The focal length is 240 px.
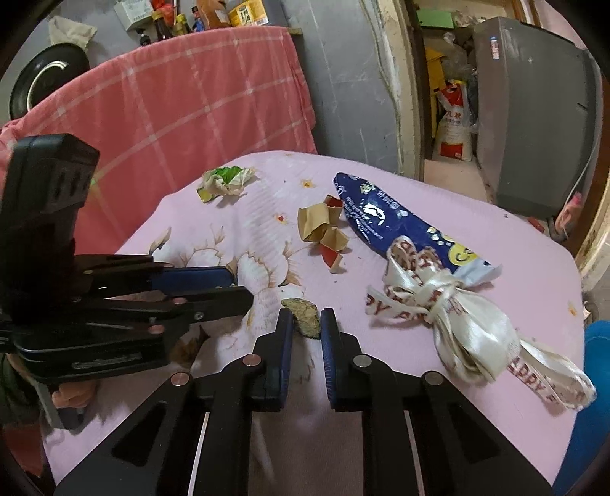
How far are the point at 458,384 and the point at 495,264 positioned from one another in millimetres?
92

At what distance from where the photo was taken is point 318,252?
0.171 metres

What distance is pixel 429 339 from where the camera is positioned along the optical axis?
10.7cm

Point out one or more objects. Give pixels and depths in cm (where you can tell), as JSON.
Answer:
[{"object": "pink checked cloth", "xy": [191, 107], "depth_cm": 26.5}, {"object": "brownish scrap", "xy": [302, 318], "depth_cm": 12.6}, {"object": "blue snack bag", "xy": [381, 218], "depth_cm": 17.1}, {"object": "blue bin", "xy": [595, 382]}]

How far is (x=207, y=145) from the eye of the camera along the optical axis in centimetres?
31.3

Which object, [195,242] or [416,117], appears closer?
[195,242]

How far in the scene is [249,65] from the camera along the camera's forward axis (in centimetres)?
31.5

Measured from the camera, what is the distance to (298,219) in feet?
0.535

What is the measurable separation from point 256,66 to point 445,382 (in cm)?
49.5

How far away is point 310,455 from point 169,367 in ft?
0.320

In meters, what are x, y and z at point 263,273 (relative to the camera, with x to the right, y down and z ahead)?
(-0.026, 0.013, 0.158)

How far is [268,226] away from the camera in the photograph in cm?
19.2

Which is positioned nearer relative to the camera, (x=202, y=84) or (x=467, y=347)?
(x=467, y=347)

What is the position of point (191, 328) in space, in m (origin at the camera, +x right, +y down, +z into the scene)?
(-0.072, 0.048, 0.135)

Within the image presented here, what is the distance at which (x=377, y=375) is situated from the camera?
2.68 inches

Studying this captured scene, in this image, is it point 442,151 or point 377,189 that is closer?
point 377,189

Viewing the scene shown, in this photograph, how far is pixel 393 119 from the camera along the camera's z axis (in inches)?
18.85

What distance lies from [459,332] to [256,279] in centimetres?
12.5
